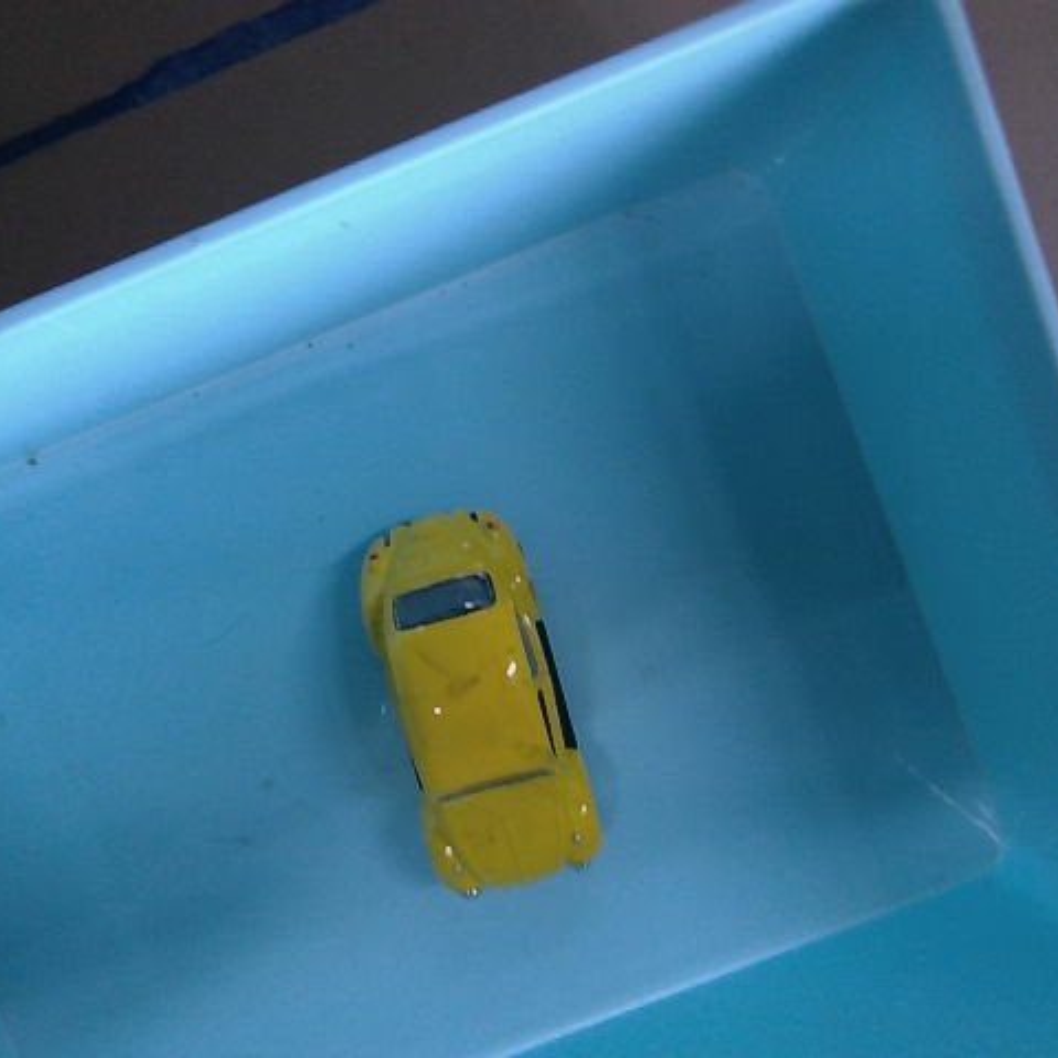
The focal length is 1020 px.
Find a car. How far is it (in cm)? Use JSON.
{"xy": [452, 618], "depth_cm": 26.0}
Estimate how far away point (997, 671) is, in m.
0.267
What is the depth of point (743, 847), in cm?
29.9
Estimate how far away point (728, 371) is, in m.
0.289
